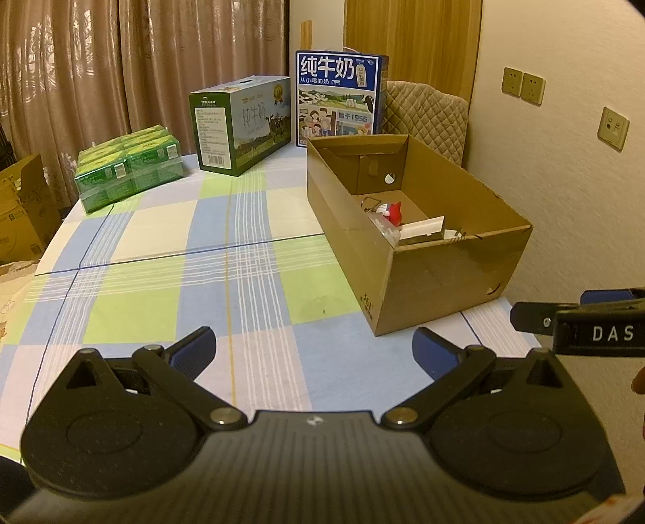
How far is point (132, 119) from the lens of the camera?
1235 mm

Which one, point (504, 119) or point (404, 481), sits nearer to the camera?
point (404, 481)

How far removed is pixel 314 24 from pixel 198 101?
64.2 cm

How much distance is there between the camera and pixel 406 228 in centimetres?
45.6

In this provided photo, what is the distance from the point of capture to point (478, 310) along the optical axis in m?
0.370

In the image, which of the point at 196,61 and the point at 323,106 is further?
the point at 196,61

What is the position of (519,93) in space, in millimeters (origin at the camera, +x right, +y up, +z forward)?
(630, 504, 667)

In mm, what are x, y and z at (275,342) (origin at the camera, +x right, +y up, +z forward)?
(-46, -98, 337)

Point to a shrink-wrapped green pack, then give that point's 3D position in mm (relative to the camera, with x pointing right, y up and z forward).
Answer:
[129,169], at (-416, 196, 563)

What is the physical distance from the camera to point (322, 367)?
312 millimetres

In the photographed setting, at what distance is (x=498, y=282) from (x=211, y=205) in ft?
1.712

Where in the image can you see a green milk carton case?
[242, 125]

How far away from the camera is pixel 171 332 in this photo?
1.110ft

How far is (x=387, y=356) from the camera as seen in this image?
0.323 metres

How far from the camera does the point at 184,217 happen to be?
53.8 cm

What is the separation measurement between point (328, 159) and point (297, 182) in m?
0.129

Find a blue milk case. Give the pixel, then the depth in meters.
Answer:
[339, 101], 0.687 meters

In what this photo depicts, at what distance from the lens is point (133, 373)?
0.077 metres

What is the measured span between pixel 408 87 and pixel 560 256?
2.214ft

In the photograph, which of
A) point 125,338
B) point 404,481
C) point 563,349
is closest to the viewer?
point 404,481
